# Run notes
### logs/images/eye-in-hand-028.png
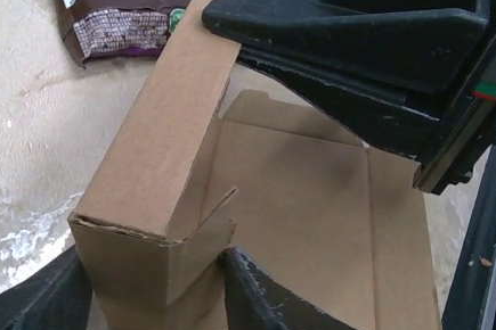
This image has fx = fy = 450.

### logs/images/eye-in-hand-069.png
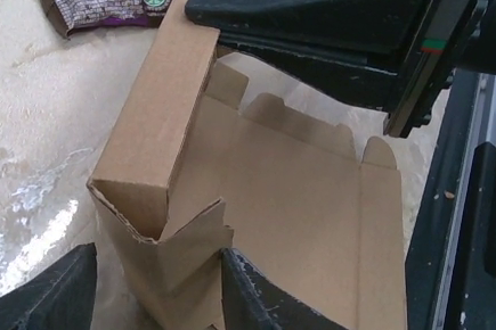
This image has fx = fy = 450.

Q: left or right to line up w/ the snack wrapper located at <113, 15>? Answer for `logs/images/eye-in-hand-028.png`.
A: Left.
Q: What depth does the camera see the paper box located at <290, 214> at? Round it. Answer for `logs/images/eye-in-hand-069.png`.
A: 24 cm.
